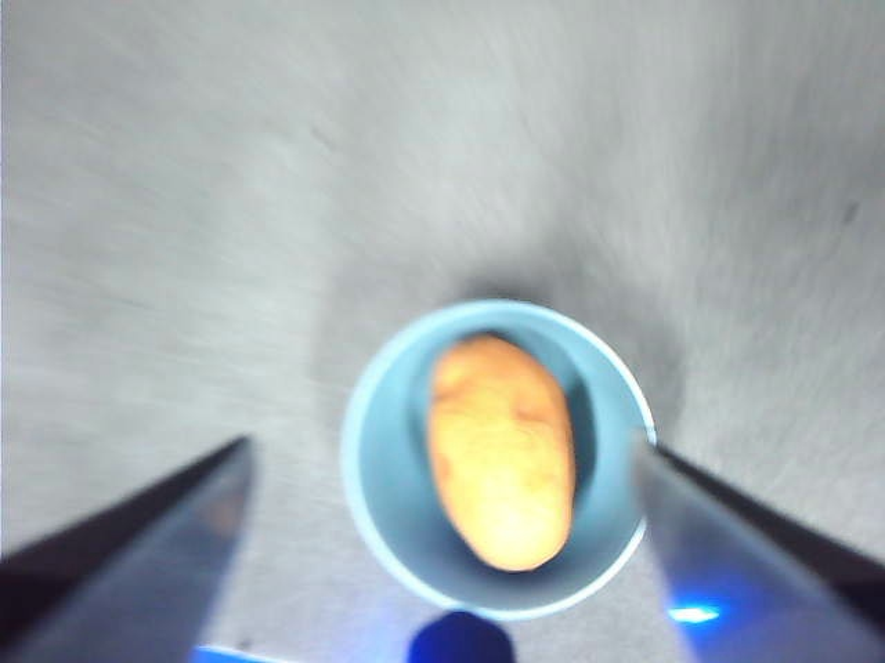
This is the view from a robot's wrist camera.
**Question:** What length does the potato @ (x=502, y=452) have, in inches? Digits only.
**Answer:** 3.6

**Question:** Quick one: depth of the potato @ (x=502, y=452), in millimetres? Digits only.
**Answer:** 235

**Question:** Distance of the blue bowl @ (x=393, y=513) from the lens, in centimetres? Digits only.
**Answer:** 26.0

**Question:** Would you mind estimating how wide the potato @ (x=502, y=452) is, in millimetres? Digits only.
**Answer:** 59

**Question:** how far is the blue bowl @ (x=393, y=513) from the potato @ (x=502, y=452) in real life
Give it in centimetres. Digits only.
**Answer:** 5.8

